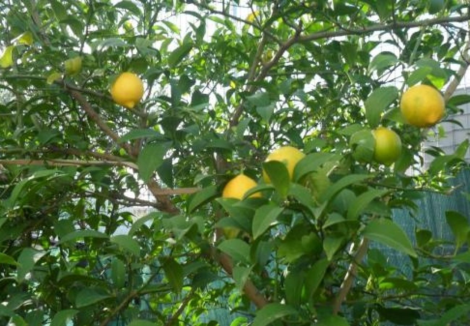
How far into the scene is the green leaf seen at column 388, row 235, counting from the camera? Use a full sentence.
Looking through the camera, the green leaf seen at column 388, row 235 is about 120 centimeters away.

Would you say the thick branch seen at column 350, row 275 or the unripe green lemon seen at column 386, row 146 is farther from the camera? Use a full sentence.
Looking at the thick branch seen at column 350, row 275 and the unripe green lemon seen at column 386, row 146, the one further back is the thick branch.

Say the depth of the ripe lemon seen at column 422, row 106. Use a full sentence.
Along the camera's viewing axis, the ripe lemon seen at column 422, row 106 is 148 centimeters out.

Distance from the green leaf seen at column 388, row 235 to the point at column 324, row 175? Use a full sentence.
A string stretched from the point at column 324, row 175 to the green leaf seen at column 388, row 235 would measure 17 centimeters.

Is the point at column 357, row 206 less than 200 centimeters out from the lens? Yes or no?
yes

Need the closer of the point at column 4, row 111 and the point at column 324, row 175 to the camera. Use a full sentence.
From the camera's viewpoint, the closer of the point at column 4, row 111 and the point at column 324, row 175 is the point at column 324, row 175.

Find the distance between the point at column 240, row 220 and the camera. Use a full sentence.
The point at column 240, row 220 has a depth from the camera of 133 centimeters.

